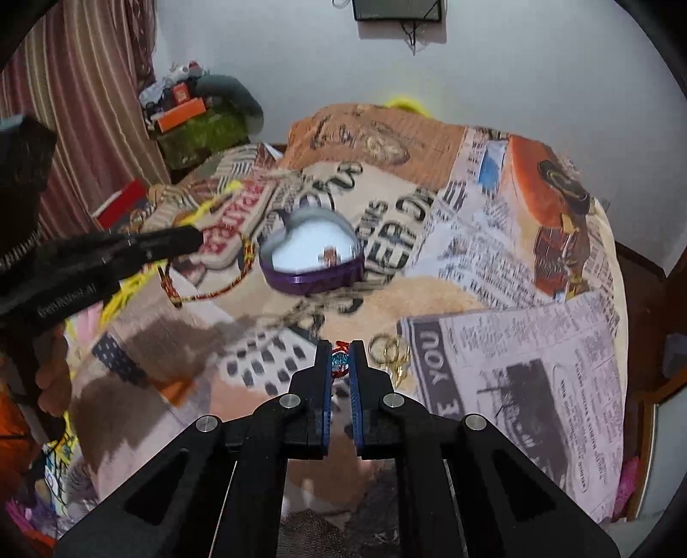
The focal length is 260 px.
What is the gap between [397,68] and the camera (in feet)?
3.08

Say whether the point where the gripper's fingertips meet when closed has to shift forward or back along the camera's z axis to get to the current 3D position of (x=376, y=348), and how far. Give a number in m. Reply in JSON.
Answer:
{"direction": "forward", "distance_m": 0.053}

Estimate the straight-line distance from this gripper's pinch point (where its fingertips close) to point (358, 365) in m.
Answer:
0.04

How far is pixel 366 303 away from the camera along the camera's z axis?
0.685ft

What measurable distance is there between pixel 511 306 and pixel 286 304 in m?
0.22

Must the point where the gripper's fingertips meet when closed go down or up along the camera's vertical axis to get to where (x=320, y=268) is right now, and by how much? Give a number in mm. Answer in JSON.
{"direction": "up", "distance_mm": 50}

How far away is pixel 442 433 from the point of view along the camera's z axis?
0.209 ft

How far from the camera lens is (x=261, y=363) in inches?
6.78

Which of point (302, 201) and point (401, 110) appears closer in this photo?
point (302, 201)

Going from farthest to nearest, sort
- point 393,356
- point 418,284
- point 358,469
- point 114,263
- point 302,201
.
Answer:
point 302,201 > point 418,284 > point 393,356 > point 358,469 > point 114,263

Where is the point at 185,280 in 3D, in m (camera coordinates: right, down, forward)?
(-0.160, -0.003, 0.255)

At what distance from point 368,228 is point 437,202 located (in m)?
0.11

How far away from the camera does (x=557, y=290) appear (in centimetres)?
23.4

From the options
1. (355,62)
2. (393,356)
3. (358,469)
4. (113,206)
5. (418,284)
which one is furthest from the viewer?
(355,62)

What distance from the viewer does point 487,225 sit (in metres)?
0.33

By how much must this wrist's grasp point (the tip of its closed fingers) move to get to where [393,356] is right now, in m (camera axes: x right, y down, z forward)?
(0.041, 0.014, 0.050)

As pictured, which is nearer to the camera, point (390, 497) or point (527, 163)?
point (390, 497)

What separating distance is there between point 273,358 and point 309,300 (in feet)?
0.28

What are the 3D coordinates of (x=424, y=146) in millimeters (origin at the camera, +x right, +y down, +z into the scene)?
(212, -325, 543)

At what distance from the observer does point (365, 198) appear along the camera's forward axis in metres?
0.33

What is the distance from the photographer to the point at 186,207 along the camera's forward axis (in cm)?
80.0

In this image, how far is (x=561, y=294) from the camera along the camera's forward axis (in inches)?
9.08

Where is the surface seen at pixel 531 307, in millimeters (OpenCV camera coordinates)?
(207, 24, 223)

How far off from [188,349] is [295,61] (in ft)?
5.09

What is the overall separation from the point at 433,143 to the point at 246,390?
0.64 meters

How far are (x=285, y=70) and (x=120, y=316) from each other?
5.064 feet

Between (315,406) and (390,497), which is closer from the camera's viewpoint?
(315,406)
